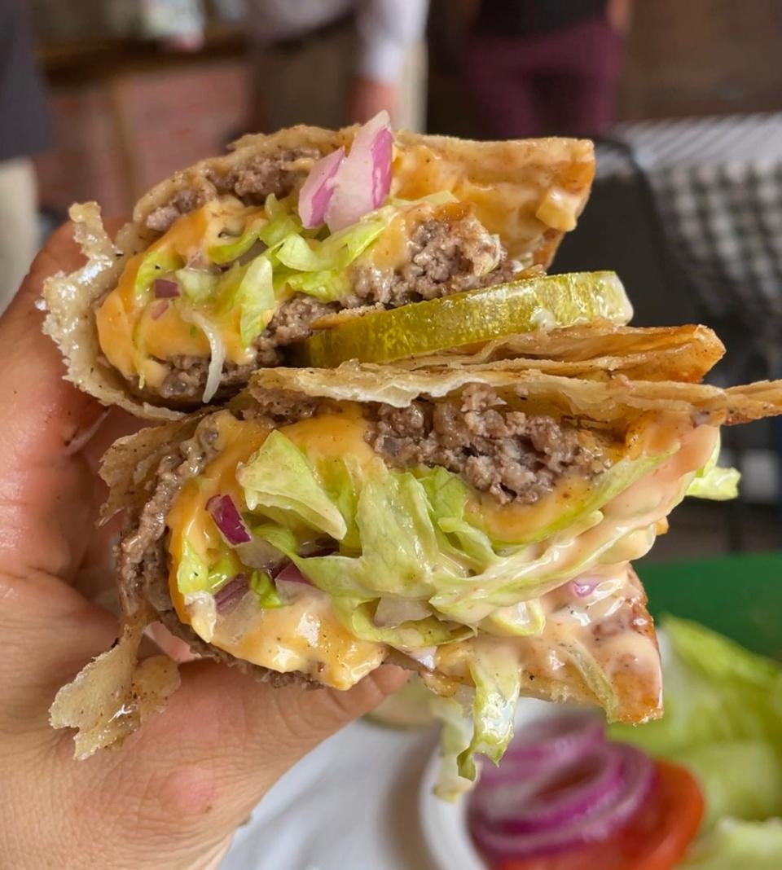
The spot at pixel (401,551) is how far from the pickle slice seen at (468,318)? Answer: Somewhere around 3.7 centimeters.
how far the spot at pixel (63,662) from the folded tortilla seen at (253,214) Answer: approx 8.2 centimeters
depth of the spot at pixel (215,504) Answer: Depth: 21.0 centimeters.
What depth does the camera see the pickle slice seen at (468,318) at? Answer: It's 20.7 centimeters away.
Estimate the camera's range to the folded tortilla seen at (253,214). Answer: The camera is 22.9 centimeters from the folded tortilla seen at (253,214).
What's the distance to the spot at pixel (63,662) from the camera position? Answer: 22.8 centimeters or so.
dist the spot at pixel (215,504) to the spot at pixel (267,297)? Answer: Close to 3.4 centimeters.
